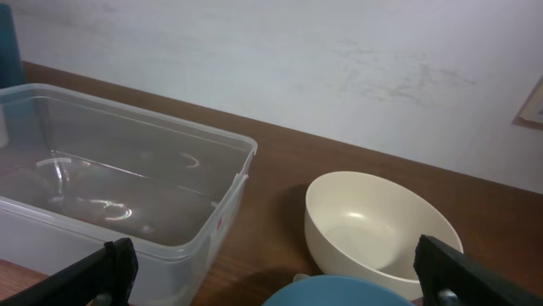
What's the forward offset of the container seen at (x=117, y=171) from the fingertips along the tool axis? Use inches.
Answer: 10.7in more.
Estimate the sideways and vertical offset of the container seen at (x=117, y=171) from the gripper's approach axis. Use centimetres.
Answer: It's 21.9cm to the left and 11.7cm down in the gripper's frame.
